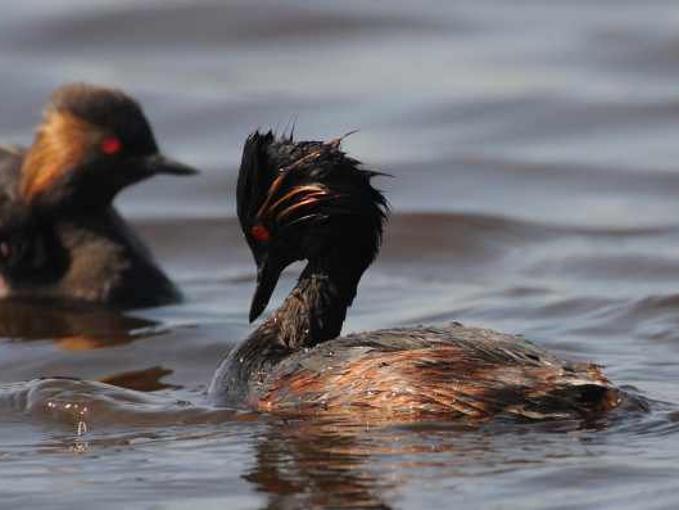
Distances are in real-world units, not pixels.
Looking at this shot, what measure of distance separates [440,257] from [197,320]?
8.71 ft

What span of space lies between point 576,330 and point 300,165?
2953 mm

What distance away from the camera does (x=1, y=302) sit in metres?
12.6

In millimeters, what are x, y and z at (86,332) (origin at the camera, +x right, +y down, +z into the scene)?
(-1440, 439, 11842)

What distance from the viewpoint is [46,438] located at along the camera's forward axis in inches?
344

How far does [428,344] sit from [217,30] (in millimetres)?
13124

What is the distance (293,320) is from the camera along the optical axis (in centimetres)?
942

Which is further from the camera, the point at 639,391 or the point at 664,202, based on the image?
the point at 664,202

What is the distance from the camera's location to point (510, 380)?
27.4ft

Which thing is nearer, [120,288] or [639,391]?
[639,391]

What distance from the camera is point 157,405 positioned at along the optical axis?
9277 millimetres

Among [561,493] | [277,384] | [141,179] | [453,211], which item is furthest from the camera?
[453,211]

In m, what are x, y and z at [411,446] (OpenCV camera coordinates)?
(0.28, 0.75, 8.14)

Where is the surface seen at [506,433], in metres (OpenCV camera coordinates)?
(0.66, 0.71, 8.28)

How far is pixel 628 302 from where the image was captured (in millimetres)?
12094

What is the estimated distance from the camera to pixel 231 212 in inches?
614

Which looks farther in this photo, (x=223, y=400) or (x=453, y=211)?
(x=453, y=211)

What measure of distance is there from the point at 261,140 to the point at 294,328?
0.98 m

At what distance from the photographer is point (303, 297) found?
30.9 feet

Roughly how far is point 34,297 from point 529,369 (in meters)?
4.96

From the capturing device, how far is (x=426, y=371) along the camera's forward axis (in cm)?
843

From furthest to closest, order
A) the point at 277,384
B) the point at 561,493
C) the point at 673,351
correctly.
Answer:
the point at 673,351 → the point at 277,384 → the point at 561,493

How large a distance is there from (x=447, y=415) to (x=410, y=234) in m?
6.36
